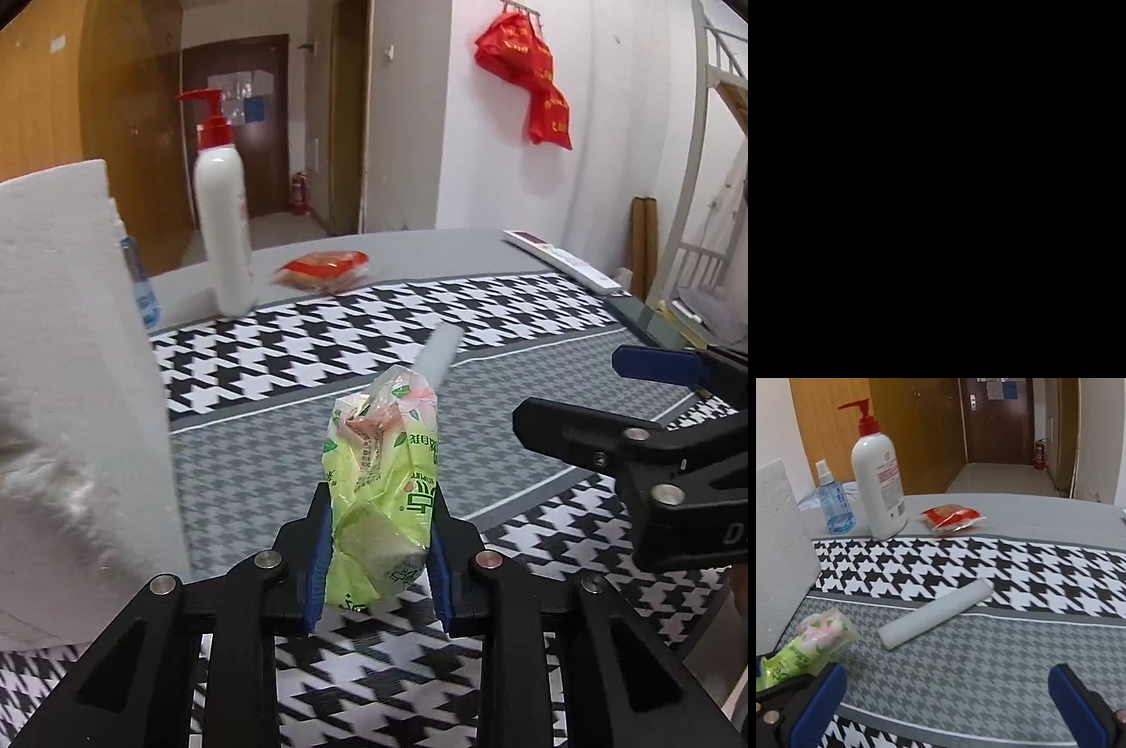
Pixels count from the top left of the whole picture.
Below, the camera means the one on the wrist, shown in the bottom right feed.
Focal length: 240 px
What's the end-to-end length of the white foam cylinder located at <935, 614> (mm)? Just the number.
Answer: 108
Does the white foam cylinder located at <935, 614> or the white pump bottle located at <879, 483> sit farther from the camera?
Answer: white pump bottle
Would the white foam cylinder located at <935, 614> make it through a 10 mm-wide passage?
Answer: Nope.
